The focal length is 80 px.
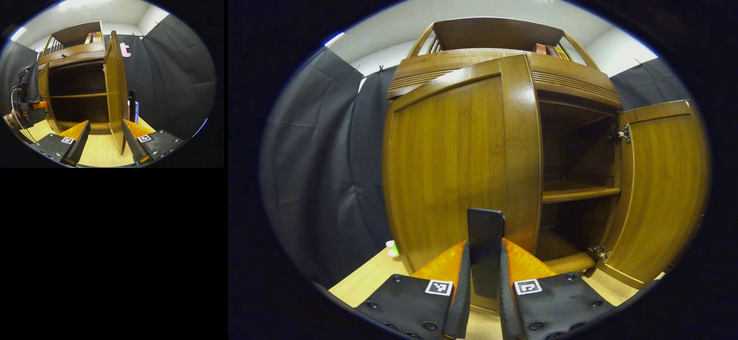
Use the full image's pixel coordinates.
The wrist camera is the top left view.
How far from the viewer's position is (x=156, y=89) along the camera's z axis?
917 mm

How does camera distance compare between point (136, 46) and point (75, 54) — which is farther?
point (136, 46)

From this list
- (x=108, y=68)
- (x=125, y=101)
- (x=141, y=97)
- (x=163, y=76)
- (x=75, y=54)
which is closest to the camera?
(x=125, y=101)

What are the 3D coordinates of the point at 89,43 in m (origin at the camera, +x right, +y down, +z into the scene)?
(-0.147, -0.331, 0.445)

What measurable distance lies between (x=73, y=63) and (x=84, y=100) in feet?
1.853

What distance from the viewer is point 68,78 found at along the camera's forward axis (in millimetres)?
801

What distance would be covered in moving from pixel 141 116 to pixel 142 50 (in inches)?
44.89

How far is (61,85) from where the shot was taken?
0.788m

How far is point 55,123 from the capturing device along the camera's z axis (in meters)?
0.282

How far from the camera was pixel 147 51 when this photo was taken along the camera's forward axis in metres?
0.987

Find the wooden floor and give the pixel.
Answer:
[99, 149]

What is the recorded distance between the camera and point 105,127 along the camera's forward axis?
485 mm

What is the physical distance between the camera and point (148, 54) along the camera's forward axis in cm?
97.7

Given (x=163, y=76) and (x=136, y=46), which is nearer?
(x=163, y=76)

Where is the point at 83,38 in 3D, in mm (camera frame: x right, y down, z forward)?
(-358, -701, 777)

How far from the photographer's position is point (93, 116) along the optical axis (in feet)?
2.311

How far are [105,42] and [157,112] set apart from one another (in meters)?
1.416

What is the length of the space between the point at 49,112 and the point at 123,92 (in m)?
0.432
